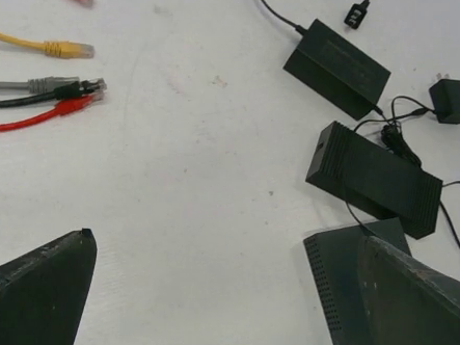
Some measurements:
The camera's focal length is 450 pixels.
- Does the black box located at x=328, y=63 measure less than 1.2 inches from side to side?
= No.
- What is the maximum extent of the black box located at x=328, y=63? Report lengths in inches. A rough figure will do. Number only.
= 4
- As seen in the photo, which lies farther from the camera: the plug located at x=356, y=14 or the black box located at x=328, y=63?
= plug
